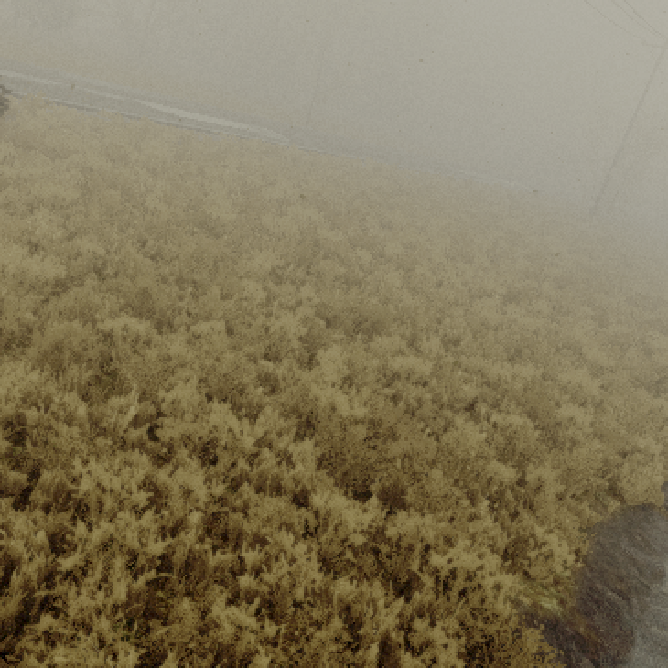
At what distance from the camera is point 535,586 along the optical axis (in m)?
5.64

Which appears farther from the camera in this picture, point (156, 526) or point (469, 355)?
point (469, 355)

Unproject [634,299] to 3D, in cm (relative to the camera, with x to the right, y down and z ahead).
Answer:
(883, -107, 1658)

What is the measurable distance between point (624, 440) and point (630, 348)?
5.09 metres

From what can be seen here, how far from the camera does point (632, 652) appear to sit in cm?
532

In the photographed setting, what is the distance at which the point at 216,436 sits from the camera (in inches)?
224

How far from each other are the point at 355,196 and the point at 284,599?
48.9 ft

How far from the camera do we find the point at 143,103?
2249 cm

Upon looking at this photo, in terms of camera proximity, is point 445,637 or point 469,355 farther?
point 469,355

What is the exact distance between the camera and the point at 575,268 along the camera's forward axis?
1866 centimetres

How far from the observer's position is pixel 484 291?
13102 millimetres

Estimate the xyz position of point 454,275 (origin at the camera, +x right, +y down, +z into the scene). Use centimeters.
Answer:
(265, -132, 1248)

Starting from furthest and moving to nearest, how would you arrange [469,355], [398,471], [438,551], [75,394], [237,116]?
[237,116] → [469,355] → [398,471] → [75,394] → [438,551]

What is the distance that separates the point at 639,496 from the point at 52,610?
20.9 feet

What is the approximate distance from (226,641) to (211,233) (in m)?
8.34

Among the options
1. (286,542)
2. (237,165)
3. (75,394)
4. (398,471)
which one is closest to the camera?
(286,542)

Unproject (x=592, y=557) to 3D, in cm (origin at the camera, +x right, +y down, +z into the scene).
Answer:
(271, 228, 627)

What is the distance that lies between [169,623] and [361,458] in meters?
2.35

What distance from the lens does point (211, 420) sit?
5503 millimetres

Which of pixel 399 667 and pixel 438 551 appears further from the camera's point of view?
pixel 438 551

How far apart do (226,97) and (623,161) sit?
91.9 ft

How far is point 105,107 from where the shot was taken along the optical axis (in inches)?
773
